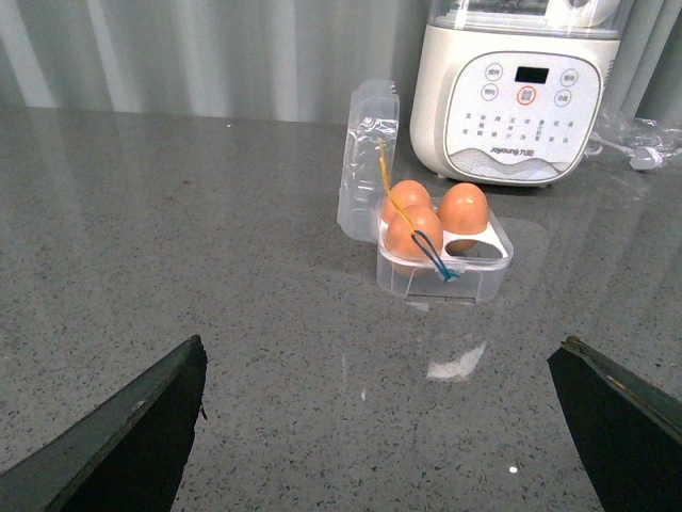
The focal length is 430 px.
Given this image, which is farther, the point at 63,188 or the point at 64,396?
the point at 63,188

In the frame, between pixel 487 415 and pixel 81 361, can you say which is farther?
pixel 81 361

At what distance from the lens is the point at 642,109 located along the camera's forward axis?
26.89 inches

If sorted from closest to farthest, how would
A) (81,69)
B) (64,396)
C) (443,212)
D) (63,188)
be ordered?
(64,396), (443,212), (63,188), (81,69)

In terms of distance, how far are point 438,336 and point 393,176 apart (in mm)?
293

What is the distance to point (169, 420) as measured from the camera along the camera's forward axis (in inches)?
3.22

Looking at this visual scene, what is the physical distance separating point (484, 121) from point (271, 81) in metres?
0.41

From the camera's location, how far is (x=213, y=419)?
8.69 inches

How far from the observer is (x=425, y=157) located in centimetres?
51.0

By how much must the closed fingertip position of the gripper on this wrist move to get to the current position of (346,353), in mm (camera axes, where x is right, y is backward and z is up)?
(-5, -163, -35)

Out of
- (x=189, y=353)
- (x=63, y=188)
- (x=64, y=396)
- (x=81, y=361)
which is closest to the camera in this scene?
(x=189, y=353)

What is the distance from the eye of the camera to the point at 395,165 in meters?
0.56

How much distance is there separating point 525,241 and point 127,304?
34.6 cm

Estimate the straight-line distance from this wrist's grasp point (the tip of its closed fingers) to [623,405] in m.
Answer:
0.05

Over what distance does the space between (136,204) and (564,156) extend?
452 mm

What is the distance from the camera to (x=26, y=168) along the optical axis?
0.50 meters

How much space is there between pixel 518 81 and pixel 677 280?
0.761 feet

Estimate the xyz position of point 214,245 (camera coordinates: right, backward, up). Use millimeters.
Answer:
(-109, -368, 15)

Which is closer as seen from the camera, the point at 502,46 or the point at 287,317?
the point at 287,317

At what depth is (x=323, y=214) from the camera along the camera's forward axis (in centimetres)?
42.8

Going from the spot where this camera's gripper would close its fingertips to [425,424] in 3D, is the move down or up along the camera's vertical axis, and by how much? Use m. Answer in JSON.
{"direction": "down", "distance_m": 0.064}

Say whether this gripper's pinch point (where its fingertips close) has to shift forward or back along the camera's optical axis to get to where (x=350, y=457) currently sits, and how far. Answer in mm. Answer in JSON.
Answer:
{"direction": "forward", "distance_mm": 104}

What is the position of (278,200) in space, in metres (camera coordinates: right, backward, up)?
(-0.066, -0.454, 0.067)

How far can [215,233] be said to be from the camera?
389 mm

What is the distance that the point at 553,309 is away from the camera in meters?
0.31

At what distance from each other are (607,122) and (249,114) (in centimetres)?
57.4

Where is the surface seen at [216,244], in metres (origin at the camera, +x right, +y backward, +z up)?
(-0.108, -0.370, 0.016)
